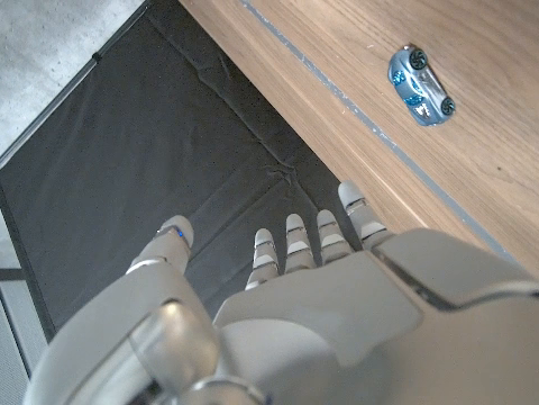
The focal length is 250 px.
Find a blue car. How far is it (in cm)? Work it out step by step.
Pixel: (421, 86)
Opposite edges: (398, 50), (440, 123)
Span in pixels = sqrt((440 - 398)**2 + (123 - 50)**2) = 84 px
Real span ~ 7.1 cm
Distance from the camera = focal length * real span / span in pixels = 250 * 7.1 / 84 = 21.1 cm
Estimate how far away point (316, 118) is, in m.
0.49
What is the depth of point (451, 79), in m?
0.21
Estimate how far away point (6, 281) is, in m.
1.39
